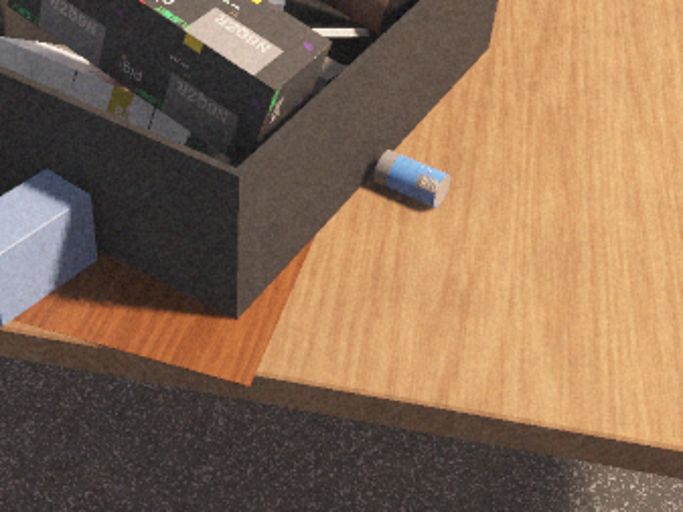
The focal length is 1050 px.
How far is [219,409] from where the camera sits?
169.0cm

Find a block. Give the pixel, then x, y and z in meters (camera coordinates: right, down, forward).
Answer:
(23, 245), at (-0.197, -0.006, 0.640)

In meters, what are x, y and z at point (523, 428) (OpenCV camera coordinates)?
(0.108, 0.102, 0.648)

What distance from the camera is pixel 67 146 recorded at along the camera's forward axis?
668 millimetres

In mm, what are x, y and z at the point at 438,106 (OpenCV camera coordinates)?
(80, -124, 875)

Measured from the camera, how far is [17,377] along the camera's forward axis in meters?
1.700

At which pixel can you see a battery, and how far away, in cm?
[412,179], 76.9 cm

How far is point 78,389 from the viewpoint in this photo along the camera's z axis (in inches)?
66.66

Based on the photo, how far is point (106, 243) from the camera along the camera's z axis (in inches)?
27.94

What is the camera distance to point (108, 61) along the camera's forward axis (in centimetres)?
68.9

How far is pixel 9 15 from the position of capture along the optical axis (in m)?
0.801

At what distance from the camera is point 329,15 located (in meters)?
0.964
